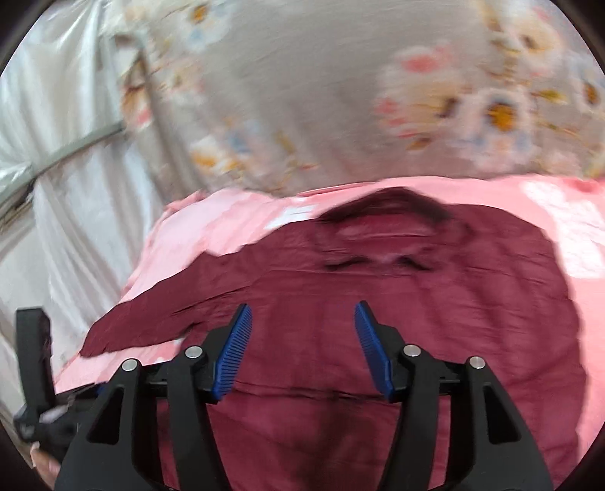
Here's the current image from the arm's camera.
Q1. I'm trying to figure out how much farther back the pink sheet at pixel [212, 223] is than the floral bedspread at pixel [302, 94]. Any idea? Measure in m. Roughly is fine.
A1. about 0.14 metres

Q2. What's the length of the vector from the floral bedspread at pixel [302, 94] to the collar at pixel [382, 226]? Measure in m. Roughly is fine.
A2. about 0.30 metres

Q3. Does the sleeve at pixel [159, 313] fall at a range of less than 0.7 metres from the camera? Return a boolean.
A3. true

Q4. The collar at pixel [382, 226] — depth? Measure in m. Roughly is fine.
A4. about 0.37 metres

Q5. Of the spot at [421, 203] and the spot at [391, 208], which one is farther from the camera?
A5. the spot at [391, 208]

Q6. How far away from the viewer does the spot at [347, 326] sit? Measure in m. Roughly is fine.
A6. about 0.25 metres

Q7. what is distance of the spot at [223, 279] to the camera
Measure in m. Roughly is fine.
A7. about 0.38 metres

